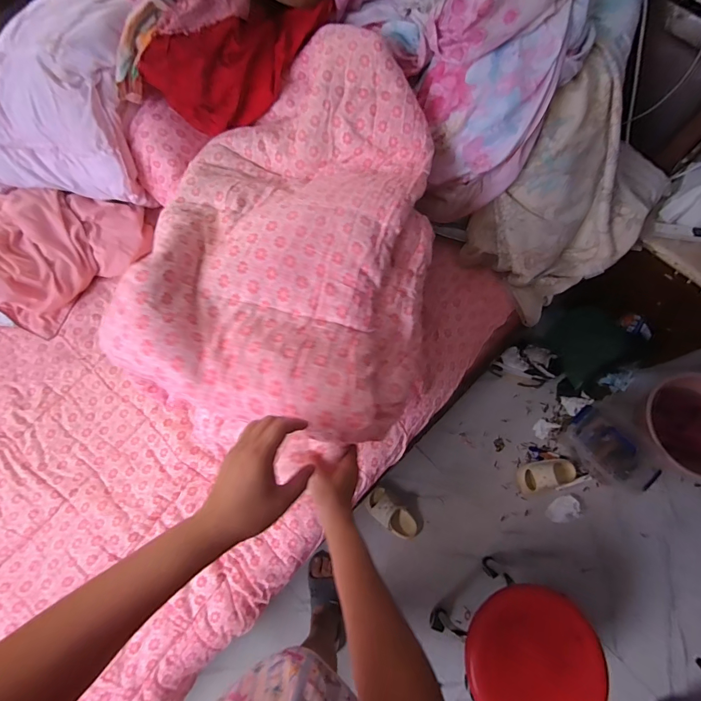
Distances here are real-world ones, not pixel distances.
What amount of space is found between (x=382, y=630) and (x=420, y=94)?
1029 mm

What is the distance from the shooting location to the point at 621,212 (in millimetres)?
1022

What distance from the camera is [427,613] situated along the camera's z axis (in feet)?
4.091

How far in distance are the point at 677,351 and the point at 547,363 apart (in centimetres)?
41.7

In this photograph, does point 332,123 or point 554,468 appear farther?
point 554,468

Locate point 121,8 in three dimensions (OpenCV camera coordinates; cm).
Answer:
(-51.8, -77.4, 87.4)

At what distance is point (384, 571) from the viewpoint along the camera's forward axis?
1272 mm

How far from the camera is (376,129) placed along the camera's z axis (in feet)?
2.708

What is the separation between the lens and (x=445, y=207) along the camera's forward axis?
968mm

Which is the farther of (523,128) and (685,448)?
(685,448)

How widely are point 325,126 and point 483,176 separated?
40.6 centimetres

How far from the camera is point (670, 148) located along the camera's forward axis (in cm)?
115.9

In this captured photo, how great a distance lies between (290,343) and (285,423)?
0.183m

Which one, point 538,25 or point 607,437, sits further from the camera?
point 607,437

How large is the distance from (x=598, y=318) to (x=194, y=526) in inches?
60.10

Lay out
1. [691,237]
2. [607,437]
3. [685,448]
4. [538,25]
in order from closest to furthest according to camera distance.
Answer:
[538,25] → [691,237] → [607,437] → [685,448]

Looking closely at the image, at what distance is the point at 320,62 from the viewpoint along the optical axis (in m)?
0.813

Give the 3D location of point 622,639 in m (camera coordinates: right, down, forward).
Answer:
(0.927, 0.986, 1.321)

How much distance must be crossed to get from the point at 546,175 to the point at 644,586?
56.68 inches

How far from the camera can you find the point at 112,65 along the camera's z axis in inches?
34.88

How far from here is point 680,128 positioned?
112.2cm

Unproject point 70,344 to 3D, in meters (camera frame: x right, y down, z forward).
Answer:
(-0.732, -0.016, 1.010)

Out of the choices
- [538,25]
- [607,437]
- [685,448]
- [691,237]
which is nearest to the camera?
[538,25]
